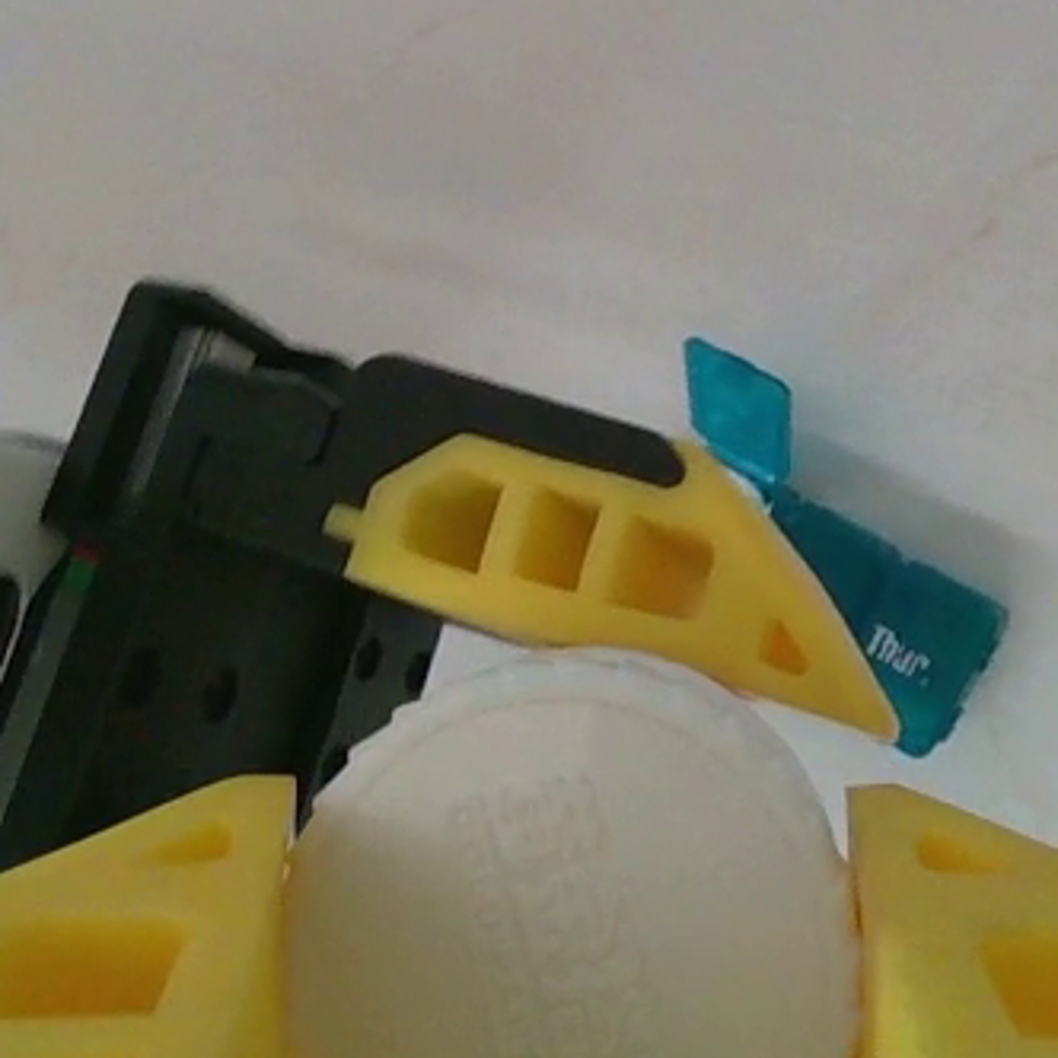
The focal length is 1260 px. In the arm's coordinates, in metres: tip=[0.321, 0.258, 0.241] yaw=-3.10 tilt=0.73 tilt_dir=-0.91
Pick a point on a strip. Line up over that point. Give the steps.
Strip: at (881, 616)
Going straight down, the gripper lands at: (578, 855)
Offset right in the picture ≈ -0.028 m (measured parallel to the ground, though from here the point appears right of the landing spot)
Offset up in the picture ≈ 0.007 m
Picture right, in the arm's axes = (cos(yaw), sin(yaw)) = (cos(-3.10), sin(-3.10)) = (-0.999, -0.042)
Picture up, in the arm's axes = (-sin(yaw), cos(yaw)) = (0.042, -0.999)
Move = offset right × picture right + offset up × picture up = -0.028 × (-0.999, -0.042) + 0.007 × (0.042, -0.999) = (0.028, -0.006) m
Target = tip + move = (0.321, 0.258) + (0.028, -0.006) = (0.349, 0.252) m
Length of the move = √(0.028² + (-0.006)²) = 0.029 m
Lined up before the move (within 0.02 m)? 0.029 ≥ 0.02, so no
